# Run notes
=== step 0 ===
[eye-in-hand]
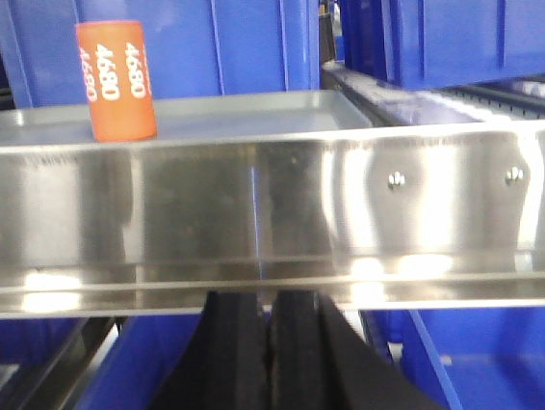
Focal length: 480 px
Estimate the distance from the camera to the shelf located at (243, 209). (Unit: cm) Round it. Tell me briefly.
25 centimetres.
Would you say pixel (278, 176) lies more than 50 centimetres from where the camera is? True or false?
false
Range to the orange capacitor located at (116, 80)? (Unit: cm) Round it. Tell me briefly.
33 centimetres.
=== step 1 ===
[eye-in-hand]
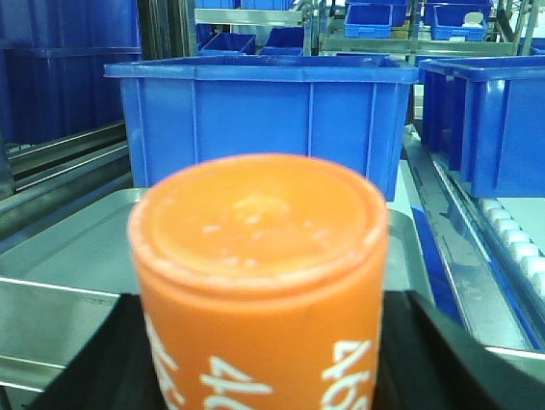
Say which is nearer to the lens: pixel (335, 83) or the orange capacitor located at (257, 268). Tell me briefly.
The orange capacitor located at (257, 268), I think.
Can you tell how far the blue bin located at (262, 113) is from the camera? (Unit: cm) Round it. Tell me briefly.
That's 55 centimetres.
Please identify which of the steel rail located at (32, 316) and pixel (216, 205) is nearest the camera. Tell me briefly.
Pixel (216, 205) is nearer.
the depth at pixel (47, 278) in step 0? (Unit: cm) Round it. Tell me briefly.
It's 27 centimetres away.
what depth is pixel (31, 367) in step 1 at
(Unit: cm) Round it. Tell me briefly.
Around 36 centimetres.
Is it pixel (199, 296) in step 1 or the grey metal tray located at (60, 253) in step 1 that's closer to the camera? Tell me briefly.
It looks like pixel (199, 296) in step 1 is nearer.
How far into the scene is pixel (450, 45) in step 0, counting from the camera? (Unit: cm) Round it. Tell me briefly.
It's roughly 62 centimetres from the lens.
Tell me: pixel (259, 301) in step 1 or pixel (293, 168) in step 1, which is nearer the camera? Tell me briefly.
Pixel (259, 301) in step 1 is in front.
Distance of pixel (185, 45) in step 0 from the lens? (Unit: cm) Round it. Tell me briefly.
It's 49 centimetres away.
